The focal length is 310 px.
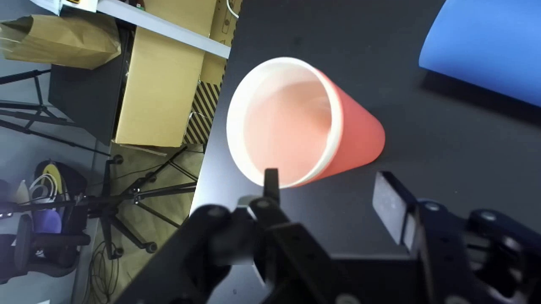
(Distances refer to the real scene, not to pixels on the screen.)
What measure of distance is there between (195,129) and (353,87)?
1193 mm

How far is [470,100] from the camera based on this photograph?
286 mm

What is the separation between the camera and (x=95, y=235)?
225.6cm

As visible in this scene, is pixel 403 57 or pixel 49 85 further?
pixel 49 85

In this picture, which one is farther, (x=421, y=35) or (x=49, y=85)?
(x=49, y=85)

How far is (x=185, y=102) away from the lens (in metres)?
1.310

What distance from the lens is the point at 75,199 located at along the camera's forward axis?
1066mm

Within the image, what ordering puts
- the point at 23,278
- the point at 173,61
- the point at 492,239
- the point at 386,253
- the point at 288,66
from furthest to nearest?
1. the point at 23,278
2. the point at 173,61
3. the point at 386,253
4. the point at 288,66
5. the point at 492,239

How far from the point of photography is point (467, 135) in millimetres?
288

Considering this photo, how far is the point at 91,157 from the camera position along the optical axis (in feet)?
6.647

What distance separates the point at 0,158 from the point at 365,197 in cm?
201.4

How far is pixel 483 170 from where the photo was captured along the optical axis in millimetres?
281

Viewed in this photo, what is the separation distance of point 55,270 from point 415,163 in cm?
189.0

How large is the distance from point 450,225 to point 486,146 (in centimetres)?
21.7

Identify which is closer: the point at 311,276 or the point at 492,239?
the point at 311,276

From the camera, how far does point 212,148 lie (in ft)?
1.592

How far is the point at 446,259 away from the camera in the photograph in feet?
0.283

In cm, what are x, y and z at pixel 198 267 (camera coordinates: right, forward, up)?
(-2.2, 9.4, -3.4)

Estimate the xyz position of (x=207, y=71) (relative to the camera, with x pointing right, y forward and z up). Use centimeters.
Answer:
(-29.0, 139.3, 37.1)

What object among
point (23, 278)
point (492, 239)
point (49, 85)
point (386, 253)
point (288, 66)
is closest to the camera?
point (492, 239)

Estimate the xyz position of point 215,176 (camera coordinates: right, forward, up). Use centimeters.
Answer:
(-8.8, 48.2, -3.5)

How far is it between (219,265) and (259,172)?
109 mm

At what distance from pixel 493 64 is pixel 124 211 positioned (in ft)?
7.238
